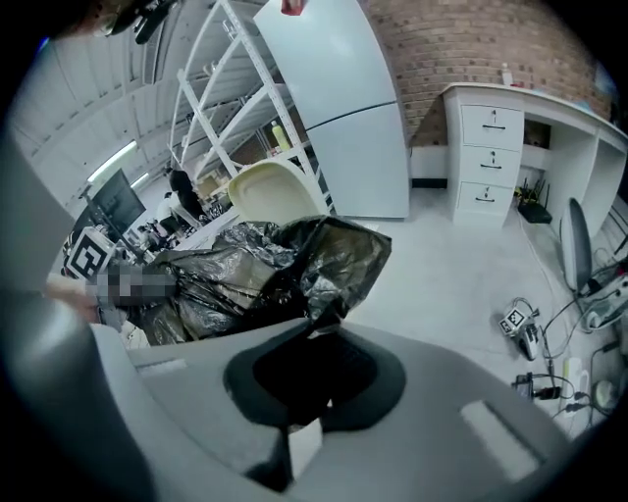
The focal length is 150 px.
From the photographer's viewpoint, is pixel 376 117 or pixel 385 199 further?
pixel 385 199

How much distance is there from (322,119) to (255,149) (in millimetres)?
1564

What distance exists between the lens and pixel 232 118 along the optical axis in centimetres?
152.6

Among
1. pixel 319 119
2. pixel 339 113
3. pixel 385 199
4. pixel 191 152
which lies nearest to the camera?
pixel 339 113

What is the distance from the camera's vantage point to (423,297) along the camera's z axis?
523mm

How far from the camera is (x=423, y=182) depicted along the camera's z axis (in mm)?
1074

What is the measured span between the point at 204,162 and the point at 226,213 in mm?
830

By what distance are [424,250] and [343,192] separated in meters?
0.611

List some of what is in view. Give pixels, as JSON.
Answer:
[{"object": "plastic bag", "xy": [264, 271]}]

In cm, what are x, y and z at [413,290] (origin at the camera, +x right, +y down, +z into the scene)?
(42.5, 19.2, 56.4)

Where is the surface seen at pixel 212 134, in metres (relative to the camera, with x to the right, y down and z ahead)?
(-1.025, -1.111, 1.079)

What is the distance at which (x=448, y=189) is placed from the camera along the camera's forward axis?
2.856 feet

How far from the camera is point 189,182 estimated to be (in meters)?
2.261

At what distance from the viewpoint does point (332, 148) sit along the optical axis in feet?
2.517

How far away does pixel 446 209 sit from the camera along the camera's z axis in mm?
810

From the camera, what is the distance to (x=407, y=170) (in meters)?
0.648

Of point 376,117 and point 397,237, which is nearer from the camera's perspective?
point 376,117

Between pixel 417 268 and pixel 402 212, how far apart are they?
0.372 m
